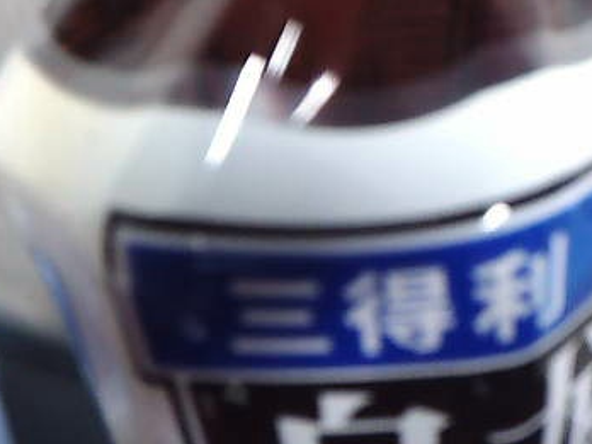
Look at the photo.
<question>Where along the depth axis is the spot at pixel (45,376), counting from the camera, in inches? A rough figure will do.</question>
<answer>12 inches</answer>
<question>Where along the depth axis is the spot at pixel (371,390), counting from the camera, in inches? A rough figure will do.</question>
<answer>2 inches</answer>
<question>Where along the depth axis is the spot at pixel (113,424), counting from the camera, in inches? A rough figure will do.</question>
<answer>3 inches</answer>
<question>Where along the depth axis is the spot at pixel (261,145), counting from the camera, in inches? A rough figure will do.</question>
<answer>2 inches</answer>
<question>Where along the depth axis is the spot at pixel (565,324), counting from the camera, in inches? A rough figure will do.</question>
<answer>5 inches</answer>
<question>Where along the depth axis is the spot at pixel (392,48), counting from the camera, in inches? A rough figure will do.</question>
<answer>3 inches</answer>
